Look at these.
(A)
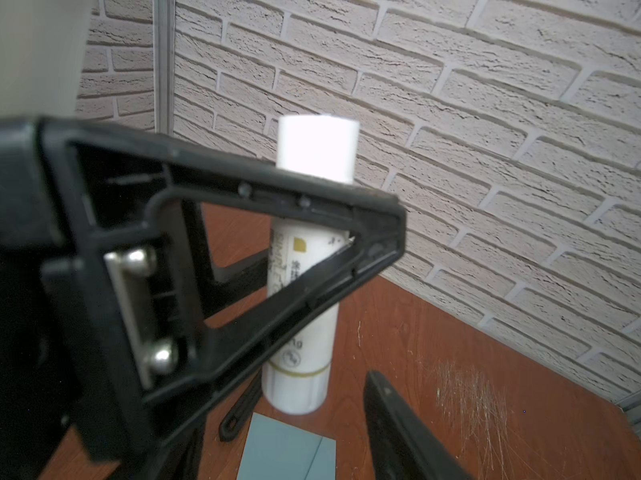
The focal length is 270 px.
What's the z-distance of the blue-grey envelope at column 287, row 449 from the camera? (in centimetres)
About 32.7 cm.
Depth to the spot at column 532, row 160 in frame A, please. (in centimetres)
About 50.7 cm.
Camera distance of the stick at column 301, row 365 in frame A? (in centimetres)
About 8.8 cm.
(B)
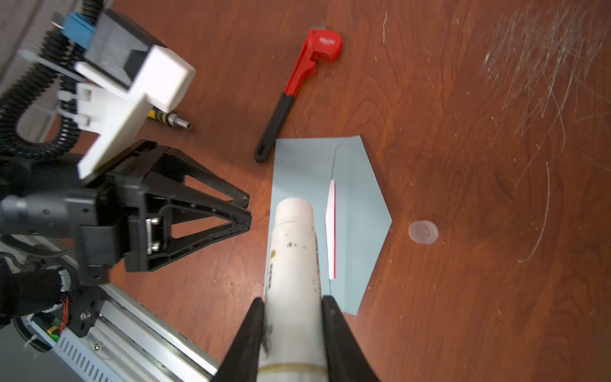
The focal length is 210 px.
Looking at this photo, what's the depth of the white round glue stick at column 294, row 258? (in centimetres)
About 9.3 cm.
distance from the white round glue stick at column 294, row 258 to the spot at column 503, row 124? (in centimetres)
About 33.8 cm.
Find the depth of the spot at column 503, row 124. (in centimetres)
About 27.2 cm.
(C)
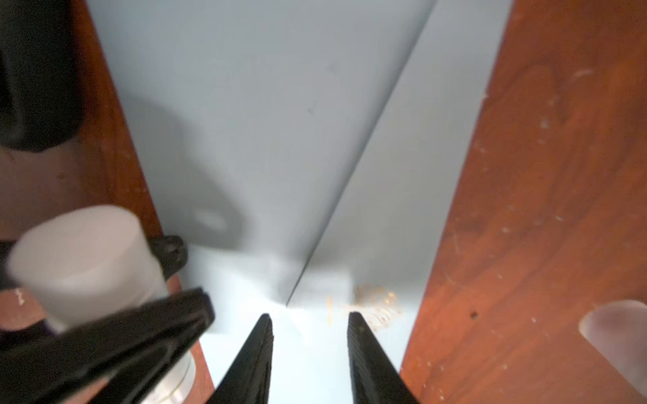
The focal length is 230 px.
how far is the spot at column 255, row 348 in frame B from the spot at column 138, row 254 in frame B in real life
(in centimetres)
About 12.4 cm.
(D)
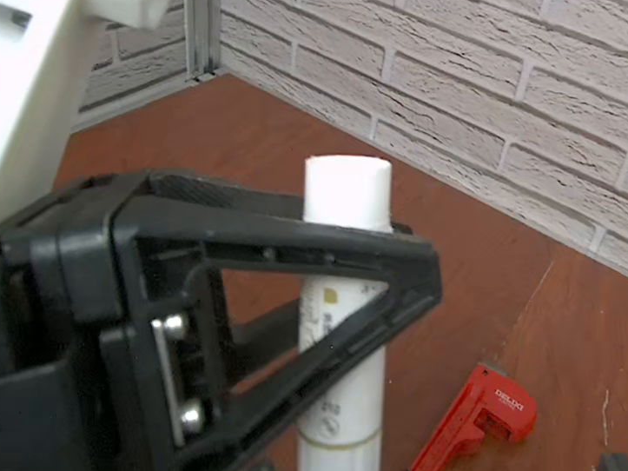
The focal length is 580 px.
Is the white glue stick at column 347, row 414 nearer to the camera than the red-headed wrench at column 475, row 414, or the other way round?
The white glue stick.
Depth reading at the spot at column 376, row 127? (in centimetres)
About 77.2 cm.
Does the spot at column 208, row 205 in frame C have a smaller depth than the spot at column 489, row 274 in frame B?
Yes.
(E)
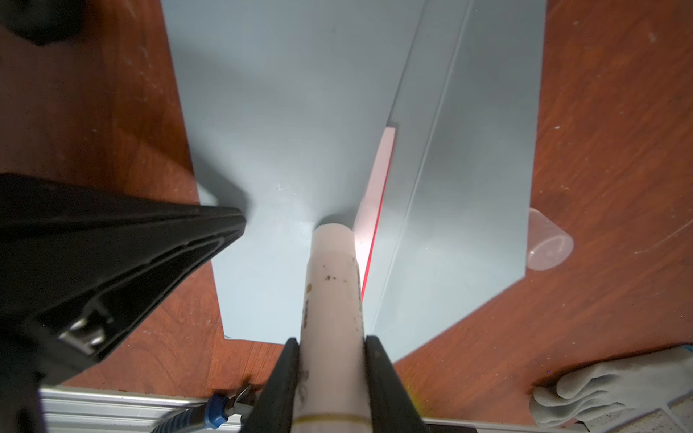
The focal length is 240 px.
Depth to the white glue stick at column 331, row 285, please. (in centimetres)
About 9.7 cm.
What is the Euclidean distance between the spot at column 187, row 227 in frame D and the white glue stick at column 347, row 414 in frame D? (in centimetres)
About 7.0 cm.
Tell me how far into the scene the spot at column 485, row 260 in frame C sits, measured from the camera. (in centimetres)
About 9.2 cm.
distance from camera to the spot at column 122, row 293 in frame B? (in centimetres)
About 36.3 cm.
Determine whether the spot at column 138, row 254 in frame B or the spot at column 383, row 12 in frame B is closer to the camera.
The spot at column 138, row 254 in frame B.
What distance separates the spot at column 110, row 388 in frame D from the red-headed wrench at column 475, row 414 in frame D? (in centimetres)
About 35.8 cm.
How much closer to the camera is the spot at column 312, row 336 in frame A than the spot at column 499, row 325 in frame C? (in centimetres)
2.2 cm.
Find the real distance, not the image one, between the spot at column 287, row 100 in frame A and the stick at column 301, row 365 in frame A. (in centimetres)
About 60.4 cm.
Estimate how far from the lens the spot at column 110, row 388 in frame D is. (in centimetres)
About 14.1 cm.
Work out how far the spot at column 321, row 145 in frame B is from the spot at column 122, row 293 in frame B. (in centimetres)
About 40.3 cm.
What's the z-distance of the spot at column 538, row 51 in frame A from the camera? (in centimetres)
About 44.4 cm.
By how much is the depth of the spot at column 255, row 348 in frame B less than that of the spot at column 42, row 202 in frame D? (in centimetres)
10.0 cm.
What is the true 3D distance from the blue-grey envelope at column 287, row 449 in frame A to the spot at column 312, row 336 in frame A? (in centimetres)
About 32.0 cm.
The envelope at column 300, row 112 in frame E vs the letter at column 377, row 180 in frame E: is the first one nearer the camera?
Yes.
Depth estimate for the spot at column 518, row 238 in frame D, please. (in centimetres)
About 62.8 cm.
